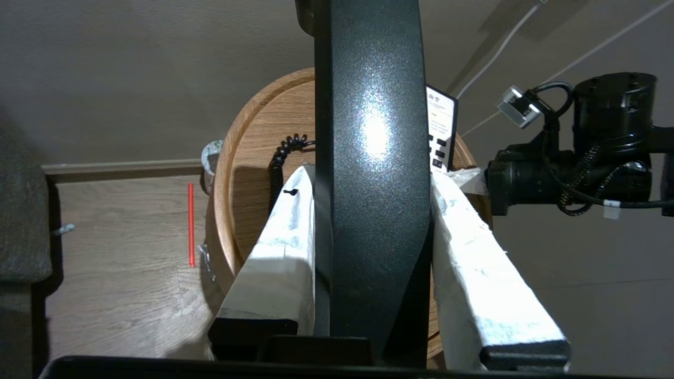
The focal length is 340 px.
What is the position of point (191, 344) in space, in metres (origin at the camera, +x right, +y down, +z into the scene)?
(-0.343, 0.356, 0.805)

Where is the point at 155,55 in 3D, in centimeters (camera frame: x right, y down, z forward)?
(-27.0, -20.8, 50.8)

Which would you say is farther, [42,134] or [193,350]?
[193,350]

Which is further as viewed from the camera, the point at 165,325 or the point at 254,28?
the point at 165,325

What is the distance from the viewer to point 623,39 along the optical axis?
27.60 inches

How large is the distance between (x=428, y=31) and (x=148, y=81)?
47.8 cm

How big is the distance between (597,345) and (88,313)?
3.820ft

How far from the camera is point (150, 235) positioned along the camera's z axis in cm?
86.9

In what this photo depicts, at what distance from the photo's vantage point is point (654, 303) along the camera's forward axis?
0.69m

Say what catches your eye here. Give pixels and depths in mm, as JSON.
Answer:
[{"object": "red stick", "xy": [190, 223], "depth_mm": 922}]

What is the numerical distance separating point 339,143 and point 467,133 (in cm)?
109.0

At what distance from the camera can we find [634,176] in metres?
0.30

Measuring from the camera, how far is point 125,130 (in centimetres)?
69.7

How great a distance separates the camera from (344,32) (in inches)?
4.12

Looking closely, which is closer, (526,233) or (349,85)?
(349,85)

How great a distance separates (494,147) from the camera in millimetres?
1003

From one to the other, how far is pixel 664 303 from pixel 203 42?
976mm

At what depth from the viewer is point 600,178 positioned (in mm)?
316
